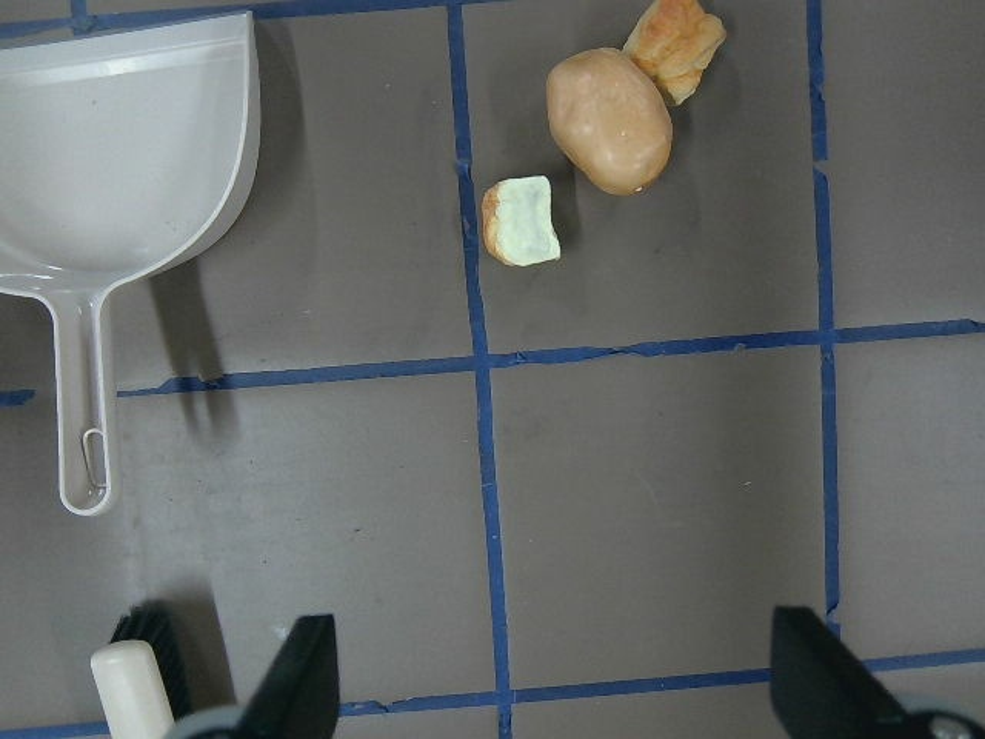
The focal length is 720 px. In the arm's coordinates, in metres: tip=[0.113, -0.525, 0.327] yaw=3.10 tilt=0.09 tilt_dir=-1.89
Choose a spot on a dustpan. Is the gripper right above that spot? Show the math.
Dustpan: pixel (131, 130)
Where the gripper would land: (503, 442)
Error right in the picture ≈ -0.237 m
Error up in the picture ≈ 0.211 m
Picture right, in the arm's axes = (cos(yaw), sin(yaw)) = (cos(3.10), sin(3.10)) = (-0.999, 0.042)
Picture up, in the arm's axes = (-sin(yaw), cos(yaw)) = (-0.042, -0.999)
Move = error right × picture right + error up × picture up = -0.237 × (-0.999, 0.042) + 0.211 × (-0.042, -0.999) = (0.228, -0.221) m
Goal = tip + move = (0.113, -0.525) + (0.228, -0.221) = (0.341, -0.746) m
Distance to move = √(0.228² + (-0.221)²) = 0.318 m
Lined up (within 0.02 m)? 0.318 ≥ 0.02, so no
